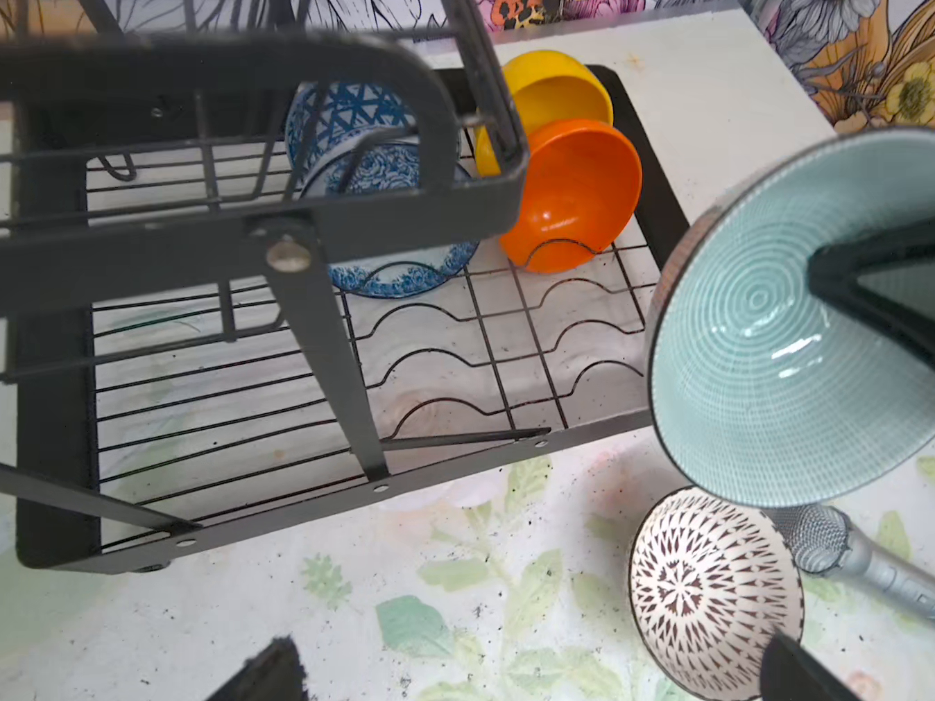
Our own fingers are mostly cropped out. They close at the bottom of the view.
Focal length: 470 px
How deep is the dish rack at x=53, y=461 relative to the fingertips, in the gripper's pointing direction? Use a full sentence.
Along where the gripper points, the separation between its tips and the dish rack at x=53, y=461 is 0.142 m.

How far left/right must the TCP travel to sit in line with the dish rack at x=53, y=461? Use a full sentence.
The arm's lateral step to align the jaws with the dish rack at x=53, y=461 is 0.244 m left.

